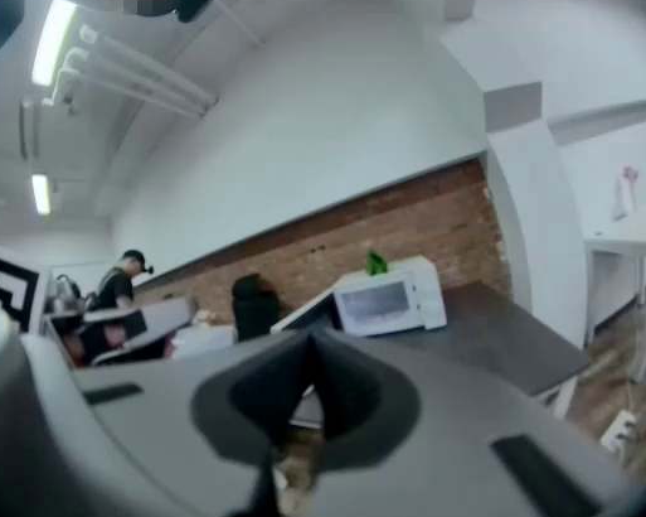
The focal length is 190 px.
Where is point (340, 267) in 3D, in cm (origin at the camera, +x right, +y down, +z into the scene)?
(11.4, 6.1, 122.2)

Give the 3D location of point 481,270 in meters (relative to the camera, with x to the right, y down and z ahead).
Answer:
(0.915, 0.087, 0.939)

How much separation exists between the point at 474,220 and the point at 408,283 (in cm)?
63.4

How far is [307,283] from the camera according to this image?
1314mm

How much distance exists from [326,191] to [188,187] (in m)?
1.415

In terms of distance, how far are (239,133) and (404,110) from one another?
119.8cm

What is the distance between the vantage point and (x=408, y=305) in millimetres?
881

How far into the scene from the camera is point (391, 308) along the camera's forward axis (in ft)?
3.062

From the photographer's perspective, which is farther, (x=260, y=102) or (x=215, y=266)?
(x=215, y=266)

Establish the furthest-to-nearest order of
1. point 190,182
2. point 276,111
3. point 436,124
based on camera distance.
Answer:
1. point 190,182
2. point 276,111
3. point 436,124

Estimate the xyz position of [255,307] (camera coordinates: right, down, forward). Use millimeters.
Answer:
(-490, 360, 1326)

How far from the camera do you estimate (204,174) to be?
1398 mm

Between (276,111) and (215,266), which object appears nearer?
(276,111)

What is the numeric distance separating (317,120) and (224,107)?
39.26 inches

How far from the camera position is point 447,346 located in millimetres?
565

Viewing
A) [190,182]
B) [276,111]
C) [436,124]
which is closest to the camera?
[436,124]

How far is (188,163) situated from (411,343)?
2223 mm

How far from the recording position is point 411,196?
1.024 m

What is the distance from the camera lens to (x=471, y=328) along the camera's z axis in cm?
59.1

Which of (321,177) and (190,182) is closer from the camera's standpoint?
(321,177)

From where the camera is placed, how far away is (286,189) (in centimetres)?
114.3

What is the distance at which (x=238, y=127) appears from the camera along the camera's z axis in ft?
4.020

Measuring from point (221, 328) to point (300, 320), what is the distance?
1322 millimetres
